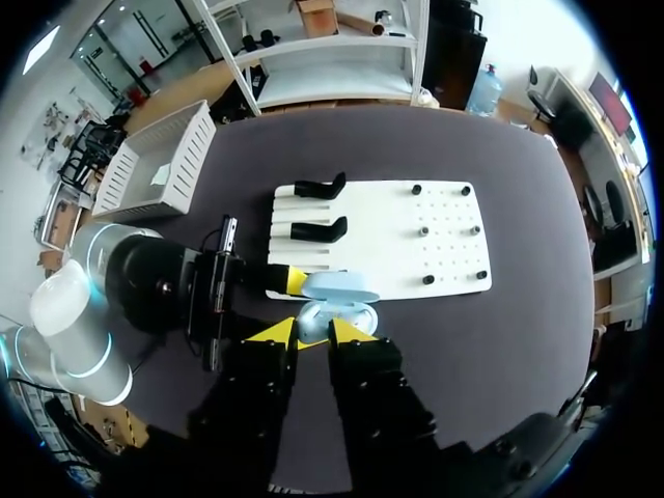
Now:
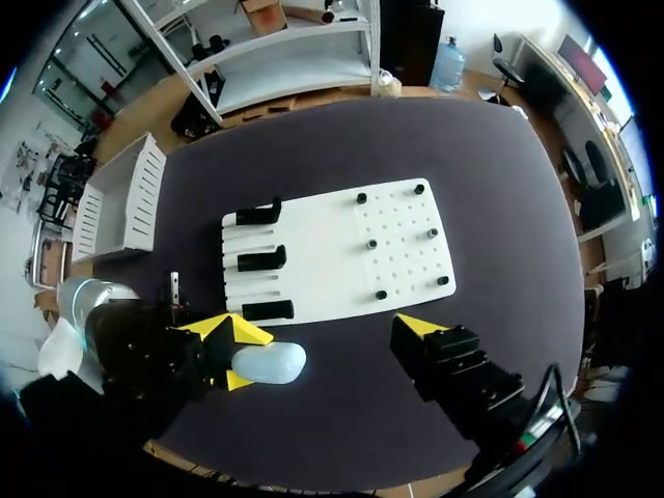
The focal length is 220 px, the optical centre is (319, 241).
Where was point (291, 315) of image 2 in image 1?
hidden
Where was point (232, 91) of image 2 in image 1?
[275, 87]
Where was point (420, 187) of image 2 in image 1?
[467, 189]
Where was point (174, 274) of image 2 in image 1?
[233, 221]
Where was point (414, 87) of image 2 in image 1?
[450, 109]
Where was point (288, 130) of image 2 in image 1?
[348, 121]
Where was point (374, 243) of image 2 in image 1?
[426, 230]
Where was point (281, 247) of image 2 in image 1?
[342, 218]
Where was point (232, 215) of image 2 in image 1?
[289, 186]
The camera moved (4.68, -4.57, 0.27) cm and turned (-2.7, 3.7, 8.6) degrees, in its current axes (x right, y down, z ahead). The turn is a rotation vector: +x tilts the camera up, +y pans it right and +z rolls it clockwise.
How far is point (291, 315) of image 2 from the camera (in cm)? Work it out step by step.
In image 1: hidden, so can't triangulate
Depth ≈ 22.2 cm
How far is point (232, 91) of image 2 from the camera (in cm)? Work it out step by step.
In image 1: (275, 87)
Lens distortion: too large to triangulate
Depth ≈ 124.8 cm
